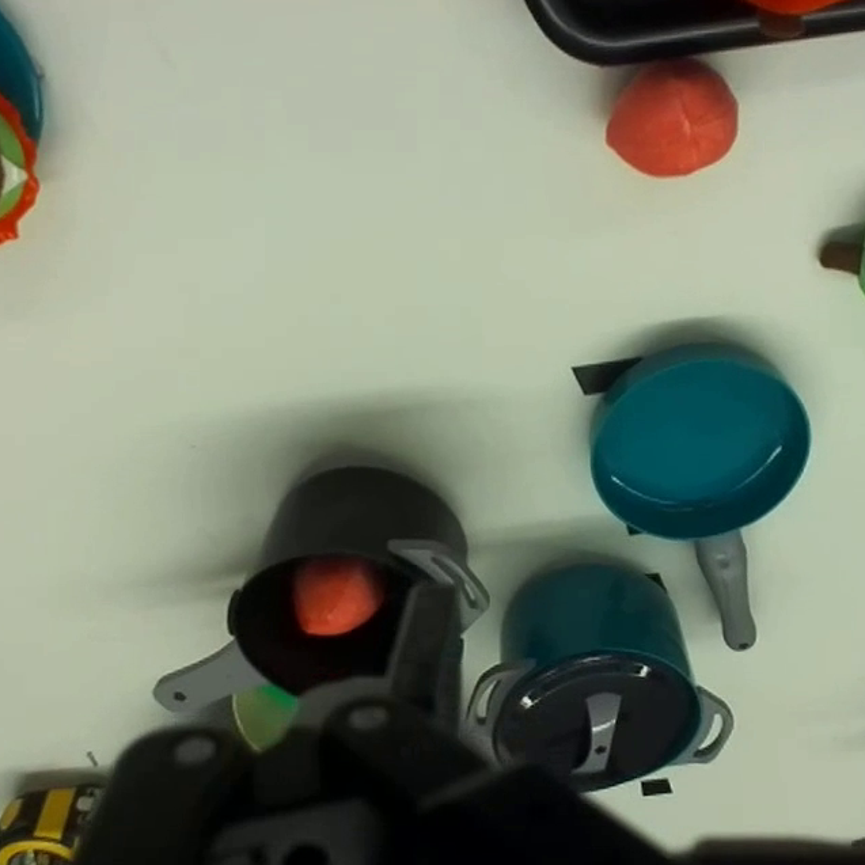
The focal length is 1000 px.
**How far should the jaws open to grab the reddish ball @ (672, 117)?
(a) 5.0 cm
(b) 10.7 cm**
a

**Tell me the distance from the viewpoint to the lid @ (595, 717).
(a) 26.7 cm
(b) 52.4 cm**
b

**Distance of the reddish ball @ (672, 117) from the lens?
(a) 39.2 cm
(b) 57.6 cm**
a

